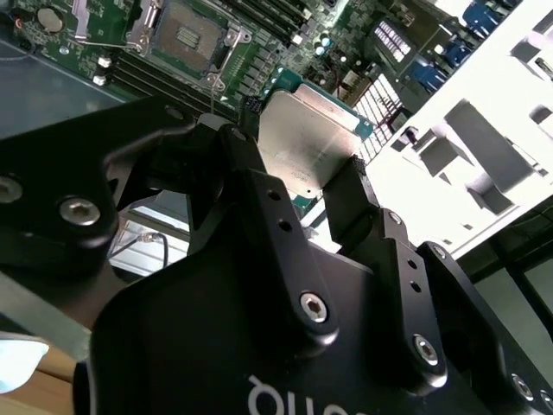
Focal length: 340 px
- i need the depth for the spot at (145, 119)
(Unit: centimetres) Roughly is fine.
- 10 cm
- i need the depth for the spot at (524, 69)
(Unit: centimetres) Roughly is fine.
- 36 cm
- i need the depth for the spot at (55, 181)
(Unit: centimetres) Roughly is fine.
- 7 cm
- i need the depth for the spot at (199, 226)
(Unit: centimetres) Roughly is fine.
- 11 cm
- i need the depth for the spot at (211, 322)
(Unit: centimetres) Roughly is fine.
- 6 cm
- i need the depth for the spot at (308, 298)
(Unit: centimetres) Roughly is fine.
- 7 cm
